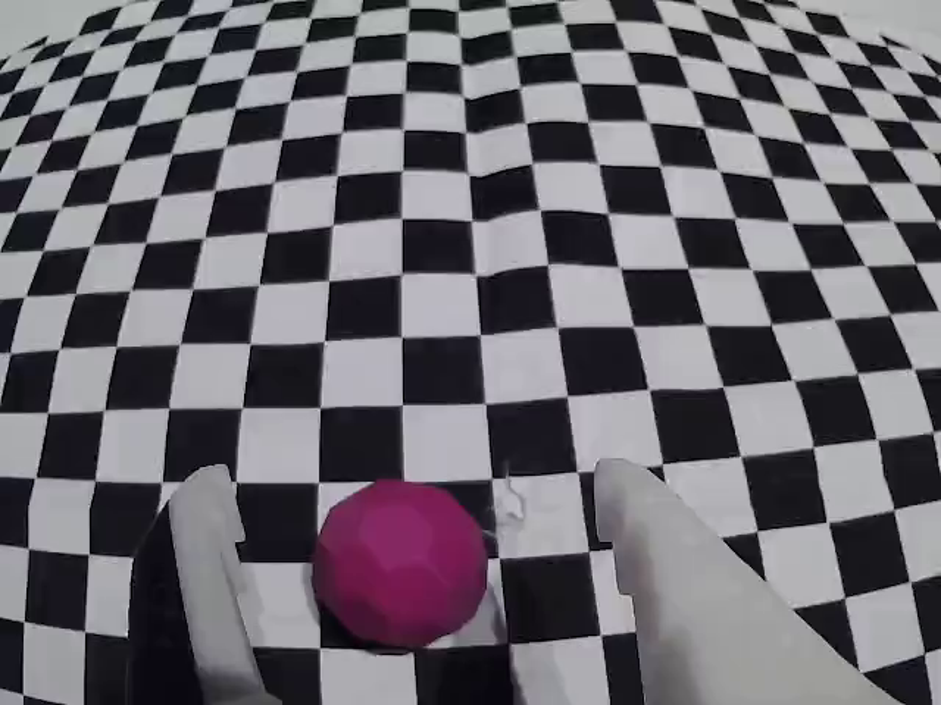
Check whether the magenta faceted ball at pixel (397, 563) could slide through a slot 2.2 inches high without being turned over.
Yes.

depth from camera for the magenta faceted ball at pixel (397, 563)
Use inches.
5.4 inches from the camera.

